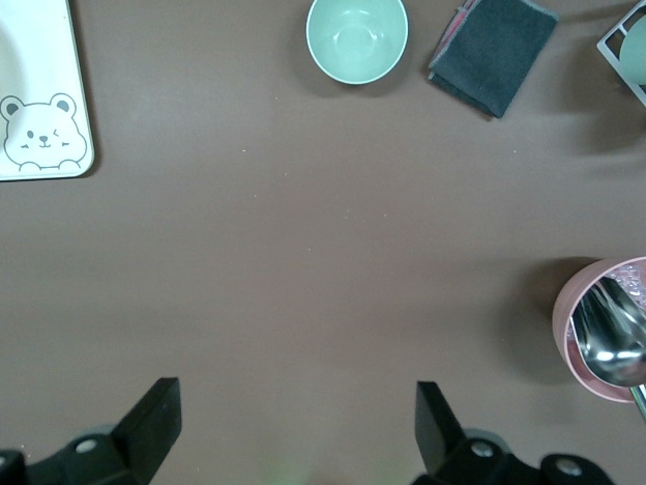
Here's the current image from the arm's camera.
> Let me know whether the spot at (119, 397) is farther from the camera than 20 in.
Yes.
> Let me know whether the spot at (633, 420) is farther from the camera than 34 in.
No.
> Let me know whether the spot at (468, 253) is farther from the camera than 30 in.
No.
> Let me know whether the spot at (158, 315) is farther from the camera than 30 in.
No.
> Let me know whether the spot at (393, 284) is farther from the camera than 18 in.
Yes.
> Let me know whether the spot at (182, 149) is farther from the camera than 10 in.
Yes.
